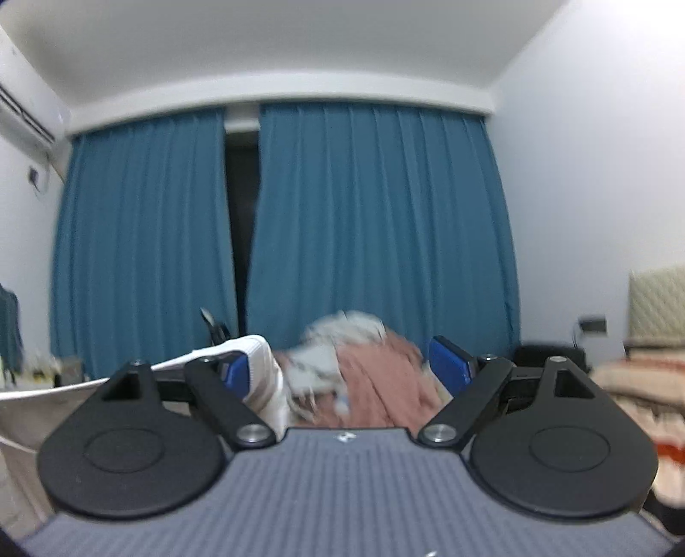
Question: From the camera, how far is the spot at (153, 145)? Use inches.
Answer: 66.3 in

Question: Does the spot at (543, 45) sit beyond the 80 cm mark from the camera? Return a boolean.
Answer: true

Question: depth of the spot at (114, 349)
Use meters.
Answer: 1.445 m

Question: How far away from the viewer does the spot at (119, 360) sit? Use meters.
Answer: 1.441 m

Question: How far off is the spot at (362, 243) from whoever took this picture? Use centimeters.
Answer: 183.5 cm

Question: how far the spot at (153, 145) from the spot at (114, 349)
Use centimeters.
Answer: 130.6 cm

